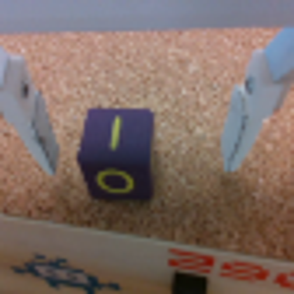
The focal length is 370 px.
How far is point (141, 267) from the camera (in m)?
0.236
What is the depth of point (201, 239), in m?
0.188
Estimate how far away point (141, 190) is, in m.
0.192
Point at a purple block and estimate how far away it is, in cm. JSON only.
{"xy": [117, 152], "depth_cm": 17.6}
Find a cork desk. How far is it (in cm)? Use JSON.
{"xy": [183, 71], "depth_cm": 26.1}
